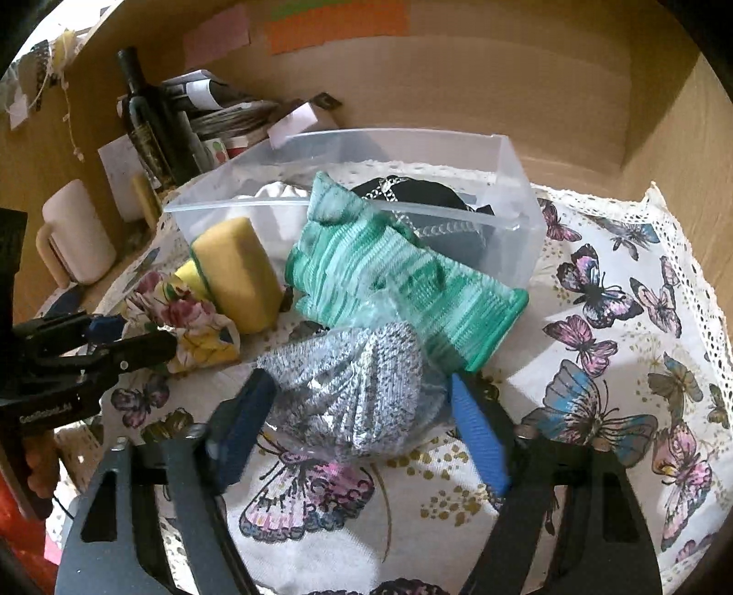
distance camera to the bagged grey knit near x=362, y=380 - 99 mm
depth to the spot at pixel x=336, y=62 - 278 mm
nearer of the spot at pixel x=156, y=462 and the spot at pixel x=545, y=386 - the spot at pixel x=156, y=462
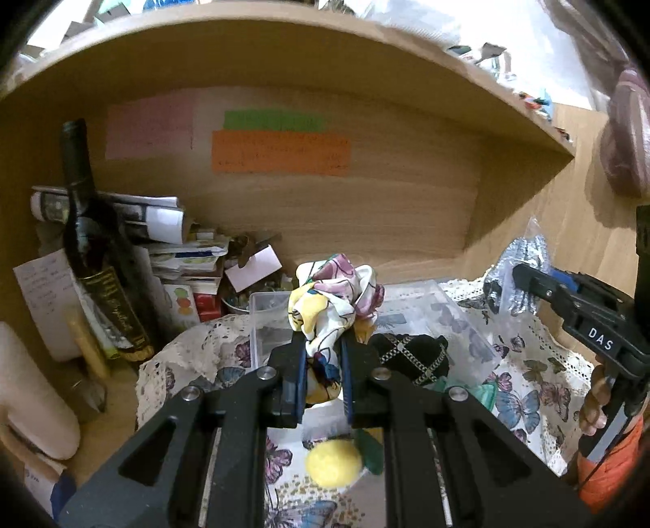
distance camera to the floral scarf near x=332, y=301 - 102 mm
depth to the spot at pixel x=329, y=117 - 318 mm
nearer of the spot at pixel x=343, y=96 and the spot at pixel x=397, y=154 - the spot at pixel x=343, y=96
